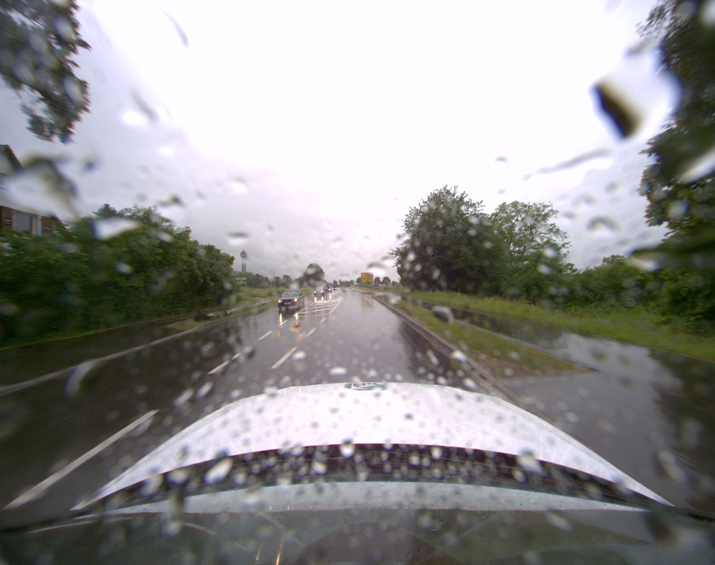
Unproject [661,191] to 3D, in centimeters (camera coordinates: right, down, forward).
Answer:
(1446, -425, 1295)

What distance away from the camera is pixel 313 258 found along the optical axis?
81.1 ft

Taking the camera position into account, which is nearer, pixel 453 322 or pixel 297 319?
pixel 453 322

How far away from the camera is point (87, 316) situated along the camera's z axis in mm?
10096

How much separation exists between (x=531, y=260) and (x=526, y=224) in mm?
7734

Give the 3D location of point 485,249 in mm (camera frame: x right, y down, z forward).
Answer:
(14954, -3802, 32493)

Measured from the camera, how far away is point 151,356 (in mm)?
12826

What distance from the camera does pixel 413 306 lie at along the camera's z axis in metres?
14.8

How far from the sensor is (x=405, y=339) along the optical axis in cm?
726

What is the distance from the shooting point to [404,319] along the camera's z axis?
1172 cm

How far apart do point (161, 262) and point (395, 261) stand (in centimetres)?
2895

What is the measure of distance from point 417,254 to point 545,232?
22.0m

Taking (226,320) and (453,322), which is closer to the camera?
(453,322)

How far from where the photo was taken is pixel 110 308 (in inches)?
427

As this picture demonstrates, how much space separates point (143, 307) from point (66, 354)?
3.31 m

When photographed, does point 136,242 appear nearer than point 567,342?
No

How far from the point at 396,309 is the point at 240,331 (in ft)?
47.1

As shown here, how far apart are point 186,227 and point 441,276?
2936 centimetres

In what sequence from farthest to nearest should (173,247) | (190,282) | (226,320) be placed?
(190,282), (226,320), (173,247)

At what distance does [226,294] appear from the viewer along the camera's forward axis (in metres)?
20.9

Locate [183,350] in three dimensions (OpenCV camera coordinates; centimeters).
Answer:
(-1026, 394, 1534)

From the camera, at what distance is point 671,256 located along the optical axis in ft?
32.5

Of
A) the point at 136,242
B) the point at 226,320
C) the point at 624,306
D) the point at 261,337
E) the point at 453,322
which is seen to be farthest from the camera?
the point at 624,306
